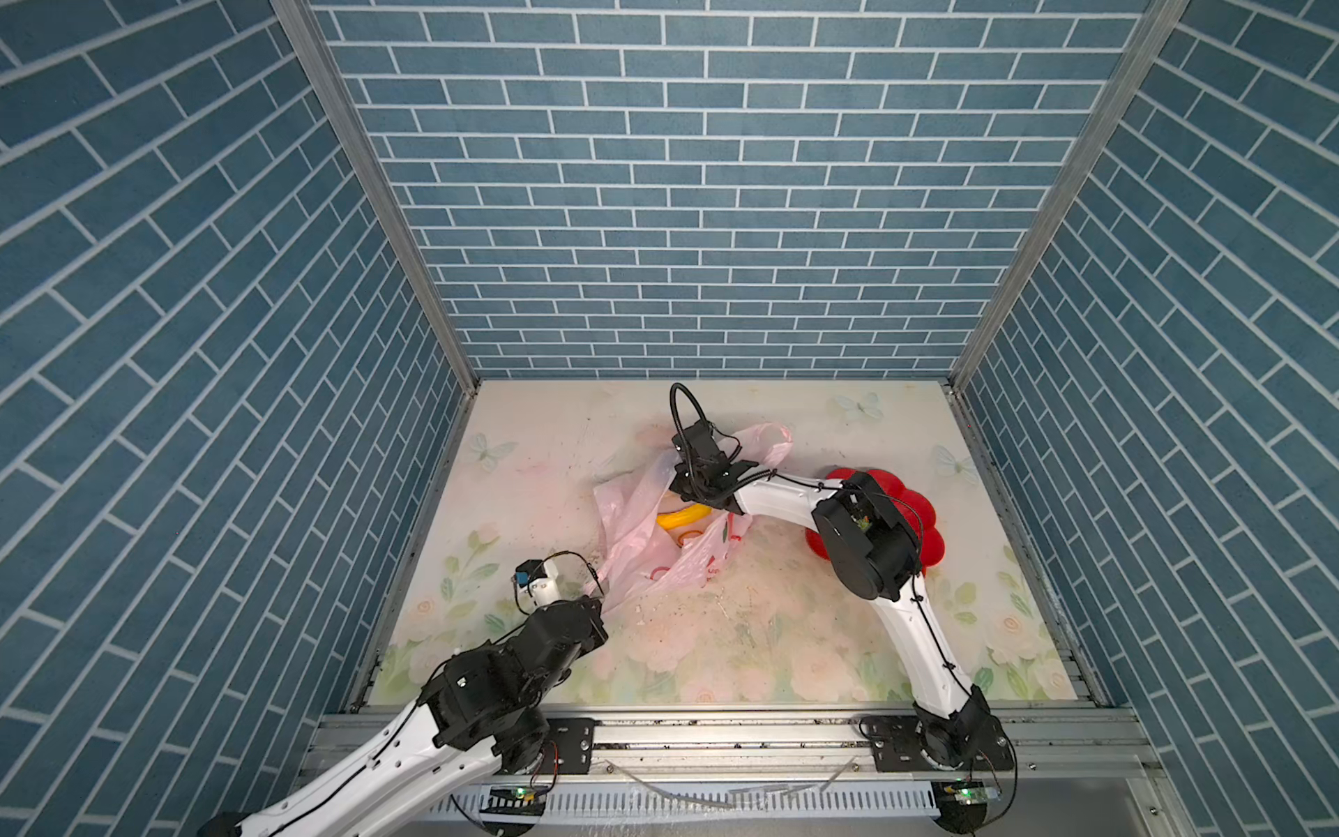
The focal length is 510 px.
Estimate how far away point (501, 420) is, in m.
1.166
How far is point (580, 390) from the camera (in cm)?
122.3
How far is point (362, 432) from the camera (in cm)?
86.7
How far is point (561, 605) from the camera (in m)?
0.597
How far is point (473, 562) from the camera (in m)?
0.943
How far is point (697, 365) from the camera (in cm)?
124.6
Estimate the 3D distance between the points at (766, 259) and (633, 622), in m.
0.724
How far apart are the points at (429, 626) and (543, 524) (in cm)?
24.9
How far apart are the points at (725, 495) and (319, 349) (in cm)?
64.5
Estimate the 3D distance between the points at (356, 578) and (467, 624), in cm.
19.7
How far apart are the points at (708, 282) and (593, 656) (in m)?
0.736
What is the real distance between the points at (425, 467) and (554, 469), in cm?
27.6
